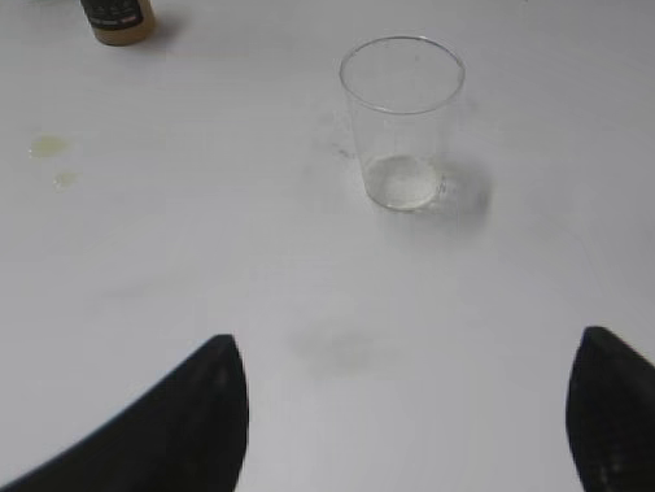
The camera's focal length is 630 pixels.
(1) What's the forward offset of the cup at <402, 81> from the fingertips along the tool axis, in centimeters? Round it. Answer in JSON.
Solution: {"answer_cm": 33}
